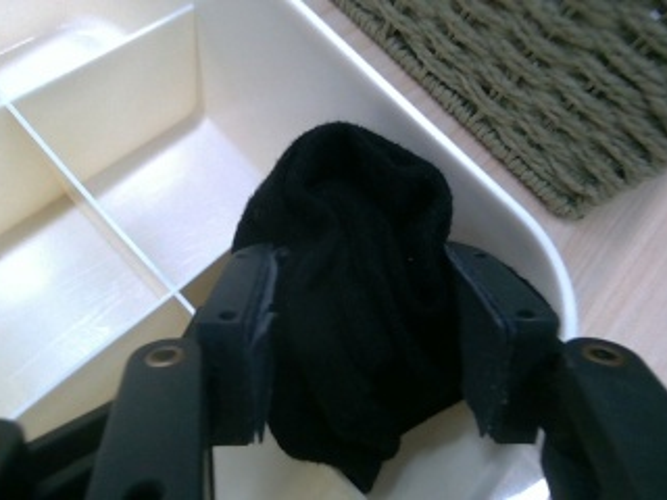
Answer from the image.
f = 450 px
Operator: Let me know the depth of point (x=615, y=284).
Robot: 0.192 m
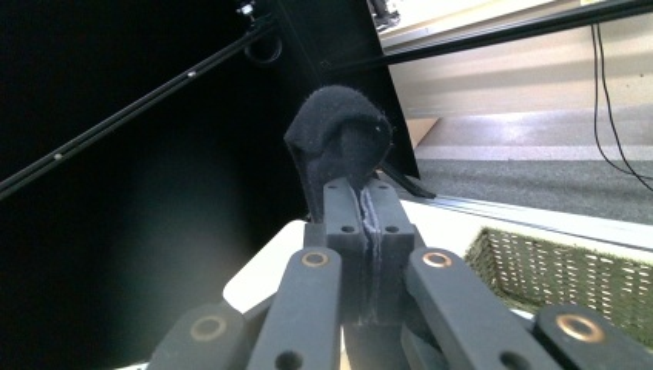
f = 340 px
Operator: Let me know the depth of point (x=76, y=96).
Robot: 1.088 m
